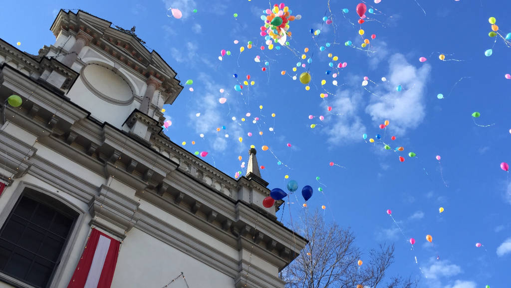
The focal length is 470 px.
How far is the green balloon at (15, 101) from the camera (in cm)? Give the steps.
Endpoints: (6, 100), (22, 100)
Physical size ≈ 36.1 cm
Size in the image = 22 - 6 = 16 px
Distance = focal length * physical size / size in the image = 470 * 36.1 / 16 = 1060.4 cm
